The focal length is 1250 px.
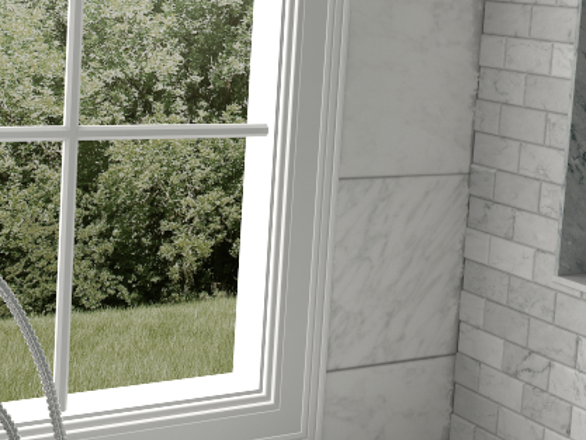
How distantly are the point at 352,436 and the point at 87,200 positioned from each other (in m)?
5.35

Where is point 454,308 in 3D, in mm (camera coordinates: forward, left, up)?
(2630, -338, -183)

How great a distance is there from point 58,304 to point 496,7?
1.04 meters

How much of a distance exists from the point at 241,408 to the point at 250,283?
236mm

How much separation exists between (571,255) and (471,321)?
12.2 inches

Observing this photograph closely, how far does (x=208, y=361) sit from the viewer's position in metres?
8.38

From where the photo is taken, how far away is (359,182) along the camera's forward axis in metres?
2.44

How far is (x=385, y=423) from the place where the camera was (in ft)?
8.51

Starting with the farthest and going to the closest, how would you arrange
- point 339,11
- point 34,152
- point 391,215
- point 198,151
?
point 198,151 → point 34,152 → point 391,215 → point 339,11

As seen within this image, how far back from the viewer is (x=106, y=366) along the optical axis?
7993 millimetres

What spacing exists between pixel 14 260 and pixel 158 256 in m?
0.95

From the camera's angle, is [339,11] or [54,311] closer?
[339,11]

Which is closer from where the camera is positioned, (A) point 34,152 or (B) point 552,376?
(B) point 552,376

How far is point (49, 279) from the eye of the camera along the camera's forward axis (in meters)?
7.67

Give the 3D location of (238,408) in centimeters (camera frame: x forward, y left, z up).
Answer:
(239, 10, -35)

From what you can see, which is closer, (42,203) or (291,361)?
(291,361)

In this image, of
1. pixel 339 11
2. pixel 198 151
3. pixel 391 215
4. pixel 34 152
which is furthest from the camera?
pixel 198 151

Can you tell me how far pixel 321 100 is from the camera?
2351 mm

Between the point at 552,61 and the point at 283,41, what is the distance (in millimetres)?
516

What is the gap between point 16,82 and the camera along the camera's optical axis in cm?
730

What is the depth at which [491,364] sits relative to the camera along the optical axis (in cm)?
256

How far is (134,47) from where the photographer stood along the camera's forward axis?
25.1 feet

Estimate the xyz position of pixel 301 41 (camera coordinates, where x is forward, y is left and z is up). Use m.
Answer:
(2.30, -0.02, 0.33)
